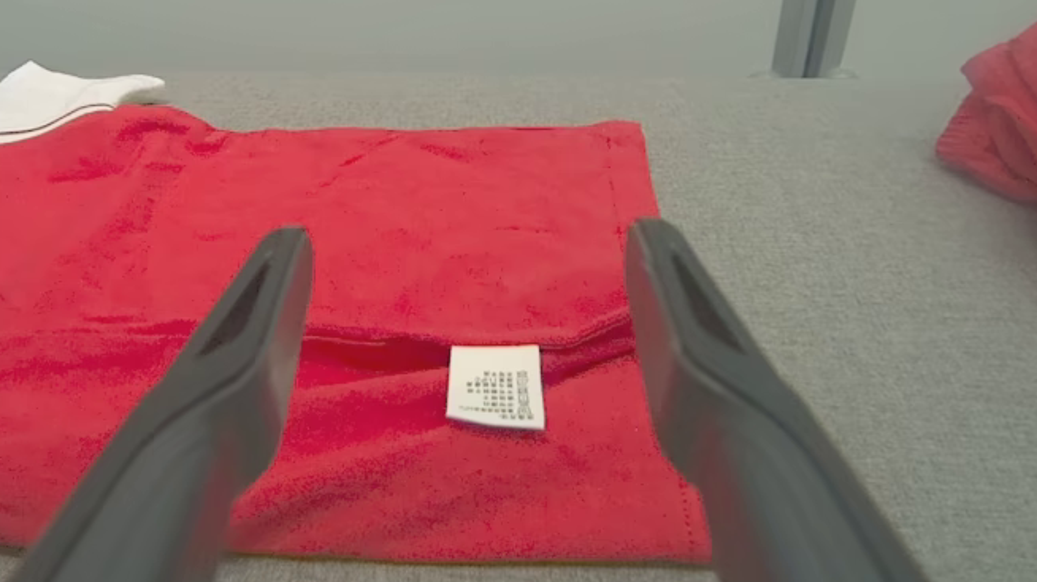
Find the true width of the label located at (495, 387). Best guess: 1.0 inches.
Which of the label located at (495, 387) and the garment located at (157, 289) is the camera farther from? The garment.
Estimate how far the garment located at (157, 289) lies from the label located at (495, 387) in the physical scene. About 5.3 inches, straight-line.
